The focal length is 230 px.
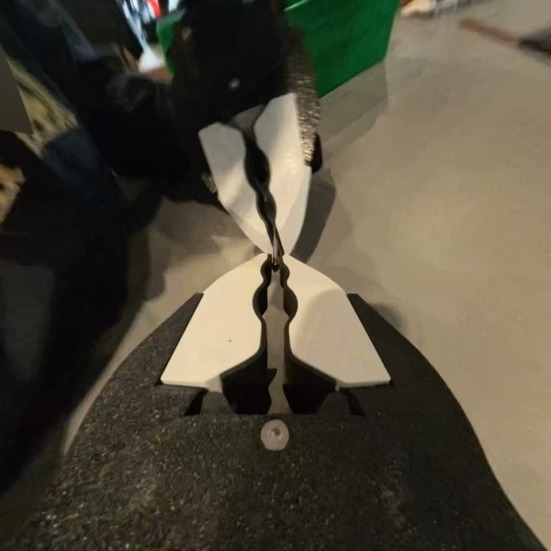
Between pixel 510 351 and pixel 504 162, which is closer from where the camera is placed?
pixel 510 351

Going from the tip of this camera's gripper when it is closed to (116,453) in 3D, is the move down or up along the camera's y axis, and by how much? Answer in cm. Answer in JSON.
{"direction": "down", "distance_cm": 4.8}

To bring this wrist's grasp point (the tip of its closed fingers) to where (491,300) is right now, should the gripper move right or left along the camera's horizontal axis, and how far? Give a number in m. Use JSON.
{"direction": "right", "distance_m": 0.143}

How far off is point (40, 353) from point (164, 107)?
234 mm

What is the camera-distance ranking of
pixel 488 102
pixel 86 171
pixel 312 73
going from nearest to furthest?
1. pixel 312 73
2. pixel 86 171
3. pixel 488 102

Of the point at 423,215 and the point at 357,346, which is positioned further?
the point at 423,215

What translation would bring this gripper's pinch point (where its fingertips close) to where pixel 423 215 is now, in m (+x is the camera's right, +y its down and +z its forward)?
(0.127, -0.041, 0.055)

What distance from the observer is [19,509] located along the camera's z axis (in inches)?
5.33

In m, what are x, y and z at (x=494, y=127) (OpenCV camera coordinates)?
(0.226, -0.153, 0.239)

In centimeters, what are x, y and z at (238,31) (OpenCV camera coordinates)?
(-2.1, -13.5, 12.7)

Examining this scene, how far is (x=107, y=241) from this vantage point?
201 millimetres

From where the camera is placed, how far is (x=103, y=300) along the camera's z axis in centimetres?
18.4

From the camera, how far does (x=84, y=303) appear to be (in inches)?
6.41

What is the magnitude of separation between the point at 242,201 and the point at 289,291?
0.078m

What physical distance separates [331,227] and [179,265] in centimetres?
14.5

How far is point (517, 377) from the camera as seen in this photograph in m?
0.130

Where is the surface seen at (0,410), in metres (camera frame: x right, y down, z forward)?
(-0.145, 0.071, 0.122)

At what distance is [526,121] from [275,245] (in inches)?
11.87

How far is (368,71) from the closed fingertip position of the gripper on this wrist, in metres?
0.395

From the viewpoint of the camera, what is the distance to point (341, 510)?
3.9 cm

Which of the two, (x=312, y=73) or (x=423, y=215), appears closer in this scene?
(x=312, y=73)

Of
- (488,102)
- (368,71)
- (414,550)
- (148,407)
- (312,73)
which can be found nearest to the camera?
(414,550)

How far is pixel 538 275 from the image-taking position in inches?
6.16

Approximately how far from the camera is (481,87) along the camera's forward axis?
0.913ft

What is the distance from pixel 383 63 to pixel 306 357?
1.594 feet

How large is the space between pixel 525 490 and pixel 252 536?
0.152 meters

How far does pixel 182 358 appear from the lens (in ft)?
0.226
